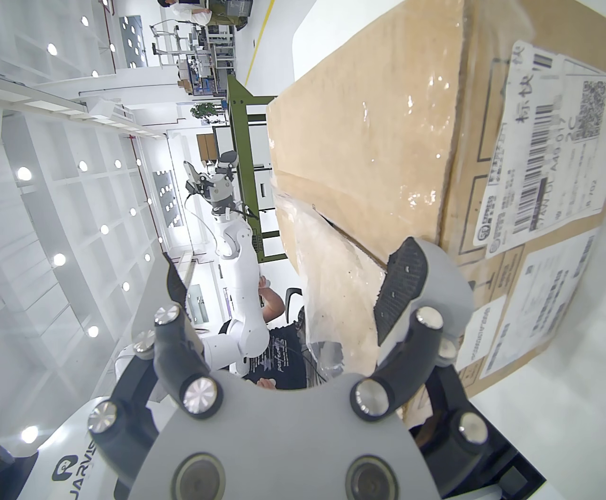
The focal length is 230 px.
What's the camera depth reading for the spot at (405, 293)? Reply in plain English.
I'd estimate 3.1in.

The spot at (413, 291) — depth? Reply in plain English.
It's roughly 3.0in from the lens.

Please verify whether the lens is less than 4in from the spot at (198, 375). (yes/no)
Yes

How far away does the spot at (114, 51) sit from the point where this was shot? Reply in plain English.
Roughly 201.6in from the viewpoint.

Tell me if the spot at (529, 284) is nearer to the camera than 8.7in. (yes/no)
Yes

